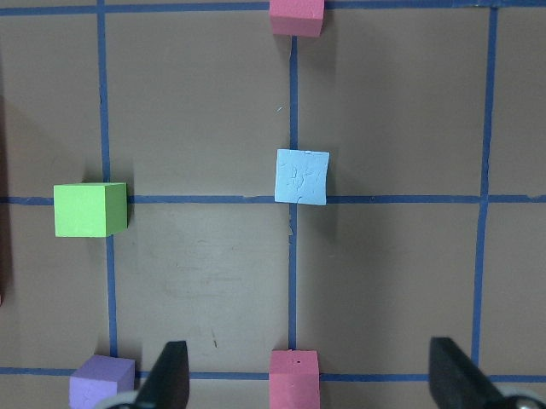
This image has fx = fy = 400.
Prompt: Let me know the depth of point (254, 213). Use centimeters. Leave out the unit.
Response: 51.1

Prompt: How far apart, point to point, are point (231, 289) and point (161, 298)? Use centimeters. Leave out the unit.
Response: 9.4

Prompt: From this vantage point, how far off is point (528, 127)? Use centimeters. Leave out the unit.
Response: 48.6

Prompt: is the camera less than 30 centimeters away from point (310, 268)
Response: nope

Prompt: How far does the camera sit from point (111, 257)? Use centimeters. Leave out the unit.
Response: 52.2

